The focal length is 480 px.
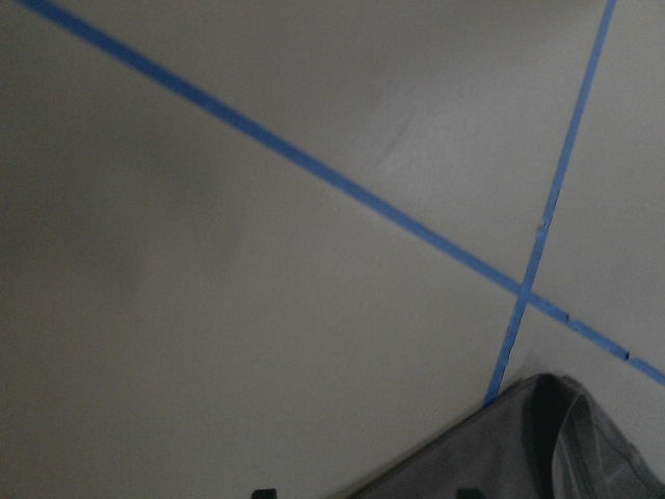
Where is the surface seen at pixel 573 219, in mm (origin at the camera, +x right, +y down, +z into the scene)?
(190, -26, 382)

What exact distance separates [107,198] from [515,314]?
0.279 m

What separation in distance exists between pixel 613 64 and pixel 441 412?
1.100 ft

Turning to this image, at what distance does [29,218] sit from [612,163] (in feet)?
1.392

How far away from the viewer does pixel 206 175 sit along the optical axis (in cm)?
26.8

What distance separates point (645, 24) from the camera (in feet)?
1.455

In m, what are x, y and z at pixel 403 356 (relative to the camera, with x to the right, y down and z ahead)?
(0.045, 0.066, 0.310)

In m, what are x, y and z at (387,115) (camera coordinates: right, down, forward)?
(0.036, -0.090, 0.319)

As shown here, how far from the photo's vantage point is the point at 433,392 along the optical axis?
1.041 feet

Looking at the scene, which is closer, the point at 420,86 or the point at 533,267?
the point at 420,86

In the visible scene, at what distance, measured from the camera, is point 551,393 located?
35.9cm

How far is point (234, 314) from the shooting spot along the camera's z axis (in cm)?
26.8

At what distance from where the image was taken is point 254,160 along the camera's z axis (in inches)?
10.98

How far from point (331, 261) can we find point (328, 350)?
54 mm

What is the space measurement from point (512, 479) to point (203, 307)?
0.250 metres

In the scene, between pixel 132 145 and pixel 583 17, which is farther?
pixel 583 17

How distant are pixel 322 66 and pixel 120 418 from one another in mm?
232

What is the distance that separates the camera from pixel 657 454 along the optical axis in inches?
15.89

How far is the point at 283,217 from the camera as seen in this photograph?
0.283m

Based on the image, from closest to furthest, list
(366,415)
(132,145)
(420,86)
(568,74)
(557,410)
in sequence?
1. (132,145)
2. (366,415)
3. (420,86)
4. (557,410)
5. (568,74)

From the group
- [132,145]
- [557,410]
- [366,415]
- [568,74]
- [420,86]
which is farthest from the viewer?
[568,74]

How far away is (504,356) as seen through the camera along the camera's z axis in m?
0.344

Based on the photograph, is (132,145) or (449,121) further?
(449,121)
